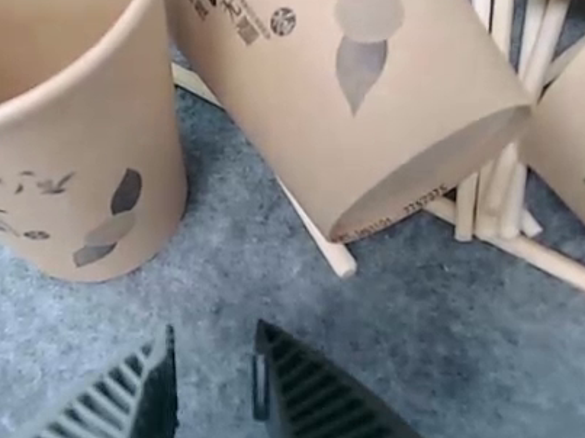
Hey, which is nearer the camera, the spot at pixel x=58, y=416 or the spot at pixel x=248, y=155? the spot at pixel x=58, y=416
The spot at pixel x=546, y=325 farther than the spot at pixel x=369, y=437 by, in centimeters? 6 cm
between the spot at pixel x=314, y=109 and the spot at pixel x=529, y=5 which is further from camera the spot at pixel x=529, y=5
